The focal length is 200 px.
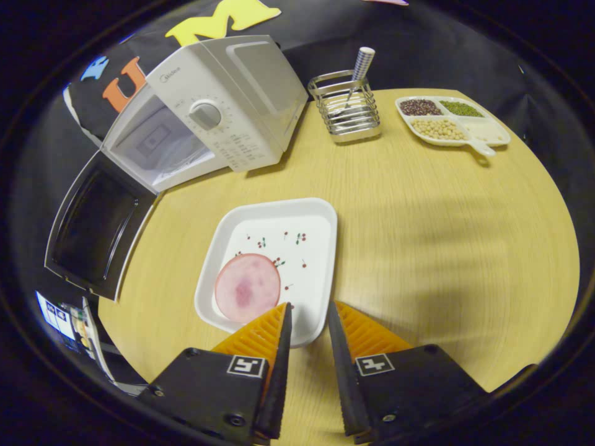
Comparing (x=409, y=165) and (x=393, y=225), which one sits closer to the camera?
(x=393, y=225)

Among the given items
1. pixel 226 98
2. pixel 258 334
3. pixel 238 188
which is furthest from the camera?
pixel 238 188

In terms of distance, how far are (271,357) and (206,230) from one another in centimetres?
23.3

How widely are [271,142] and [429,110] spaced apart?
24.2 cm

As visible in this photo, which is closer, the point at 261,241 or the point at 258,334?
the point at 258,334

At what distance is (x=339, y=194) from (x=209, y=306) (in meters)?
0.195

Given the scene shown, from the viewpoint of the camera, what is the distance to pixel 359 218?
17.6 centimetres

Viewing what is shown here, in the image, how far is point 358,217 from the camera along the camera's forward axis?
0.178 metres

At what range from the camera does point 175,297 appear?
0.222 metres

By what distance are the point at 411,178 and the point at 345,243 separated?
0.341 ft

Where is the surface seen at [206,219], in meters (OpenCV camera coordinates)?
(-0.140, -0.007, 0.281)

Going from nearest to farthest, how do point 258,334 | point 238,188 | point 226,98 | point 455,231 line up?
point 258,334 → point 455,231 → point 226,98 → point 238,188

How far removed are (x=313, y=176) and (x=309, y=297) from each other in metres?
0.155

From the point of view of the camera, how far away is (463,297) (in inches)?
3.90

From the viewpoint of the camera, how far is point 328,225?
0.589 ft

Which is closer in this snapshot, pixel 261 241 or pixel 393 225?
pixel 393 225

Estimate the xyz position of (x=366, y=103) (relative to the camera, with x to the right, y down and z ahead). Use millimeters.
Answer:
(91, -183, 206)

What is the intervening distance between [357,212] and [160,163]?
19.64 inches

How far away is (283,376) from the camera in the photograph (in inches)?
2.62

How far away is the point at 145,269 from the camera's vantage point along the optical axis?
0.971ft

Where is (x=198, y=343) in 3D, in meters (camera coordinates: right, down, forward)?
(-0.118, 0.159, 0.169)

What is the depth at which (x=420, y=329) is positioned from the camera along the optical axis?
0.104 metres

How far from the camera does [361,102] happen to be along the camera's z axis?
224mm
